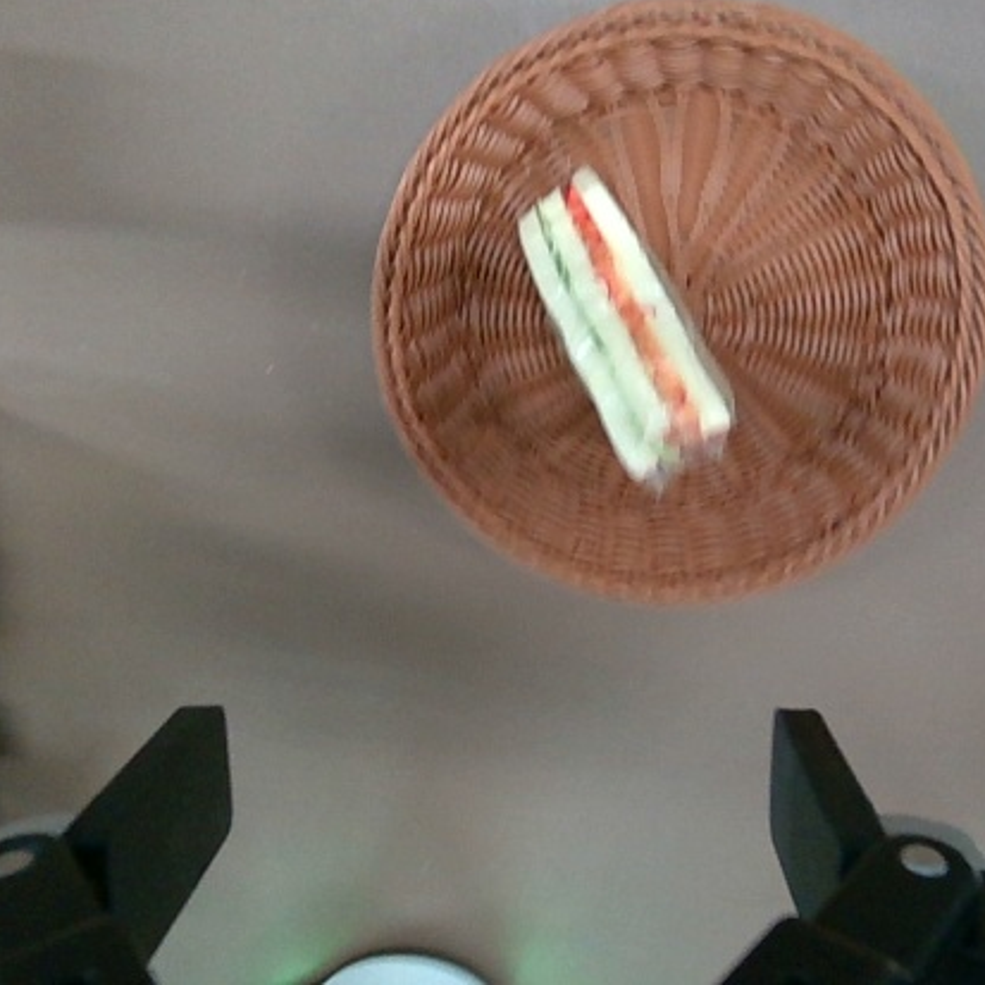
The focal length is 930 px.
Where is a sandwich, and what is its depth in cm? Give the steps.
Position in the image: (623, 325)
Endpoints: (569, 358), (673, 296)
Apparent span = √((673 − 569)² + (358 − 296)²) = 121 px
True span ≈ 5.3 cm
Distance = focal length × true span / apparent span = 930 × 5.3 / 121 = 40.7 cm
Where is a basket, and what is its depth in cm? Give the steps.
Position in the image: (857, 153)
Endpoints: (454, 507), (911, 92)
Apparent span = √((911 − 454)² + (507 − 92)²) = 617 px
True span ≈ 28.9 cm
Distance = focal length × true span / apparent span = 930 × 28.9 / 617 = 43.6 cm
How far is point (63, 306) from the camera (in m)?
0.501
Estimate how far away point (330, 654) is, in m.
0.572
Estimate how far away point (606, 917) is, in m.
0.638
